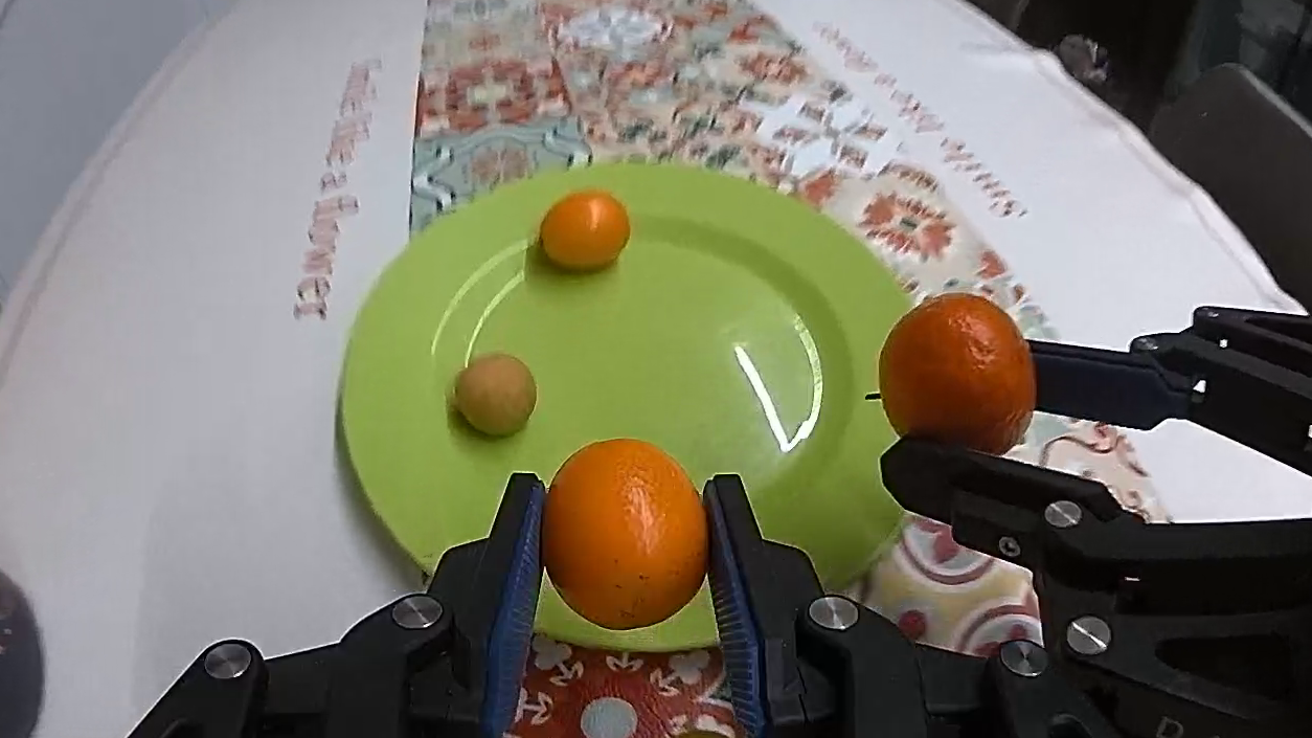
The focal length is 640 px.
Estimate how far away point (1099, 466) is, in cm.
20.9
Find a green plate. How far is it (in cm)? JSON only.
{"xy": [732, 333], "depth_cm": 24.9}
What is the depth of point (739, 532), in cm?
9.4
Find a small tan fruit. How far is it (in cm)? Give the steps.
Location: (494, 395)
Endpoints: (462, 371), (530, 416)
Apparent size = √((530 - 462)² + (416 - 371)²) = 82 px
Physical size ≈ 2.7 cm
Distance = focal length · physical size / apparent size = 640 · 2.7 / 82 = 21.1 cm
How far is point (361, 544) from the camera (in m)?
0.192
